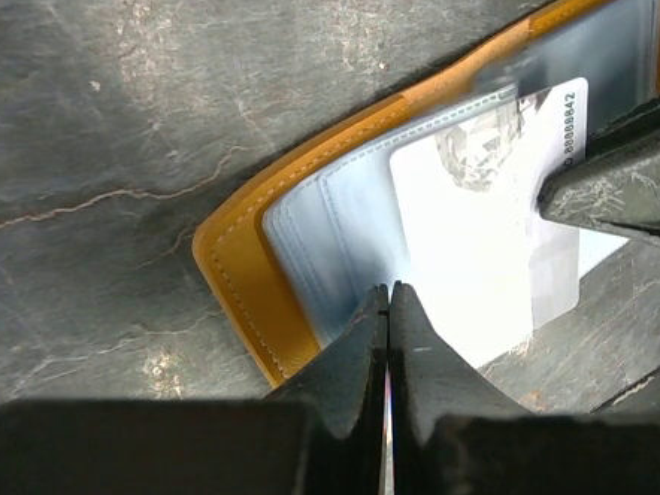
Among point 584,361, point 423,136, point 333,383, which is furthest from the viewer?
point 584,361

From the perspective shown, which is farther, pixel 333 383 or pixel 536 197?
pixel 536 197

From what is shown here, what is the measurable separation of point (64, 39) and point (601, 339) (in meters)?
0.25

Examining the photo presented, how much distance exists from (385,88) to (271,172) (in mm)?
33

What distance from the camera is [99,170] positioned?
0.344 ft

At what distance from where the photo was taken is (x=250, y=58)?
11.0 cm

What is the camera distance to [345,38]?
119 mm

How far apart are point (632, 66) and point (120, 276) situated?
0.15 metres

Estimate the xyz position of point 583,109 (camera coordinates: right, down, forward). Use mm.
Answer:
(68, -37, 149)

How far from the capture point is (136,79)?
3.98 inches

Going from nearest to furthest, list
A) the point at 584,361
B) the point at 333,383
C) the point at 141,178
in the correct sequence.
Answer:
the point at 333,383 → the point at 141,178 → the point at 584,361

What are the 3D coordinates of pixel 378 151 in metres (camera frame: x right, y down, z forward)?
(0.011, -0.021, 0.128)

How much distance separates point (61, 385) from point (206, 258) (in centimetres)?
3.7

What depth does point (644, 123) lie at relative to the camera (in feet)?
0.47

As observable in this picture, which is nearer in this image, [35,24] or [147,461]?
[147,461]

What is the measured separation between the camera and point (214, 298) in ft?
0.43

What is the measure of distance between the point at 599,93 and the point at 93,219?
5.43 inches

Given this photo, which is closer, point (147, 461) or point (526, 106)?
point (147, 461)

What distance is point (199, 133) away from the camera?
0.11m

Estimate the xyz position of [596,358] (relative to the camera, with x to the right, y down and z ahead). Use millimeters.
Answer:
(126, 53, 267)

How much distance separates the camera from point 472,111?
0.443 feet

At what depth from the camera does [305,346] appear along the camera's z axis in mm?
141

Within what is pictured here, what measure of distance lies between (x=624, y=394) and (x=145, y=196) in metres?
0.29
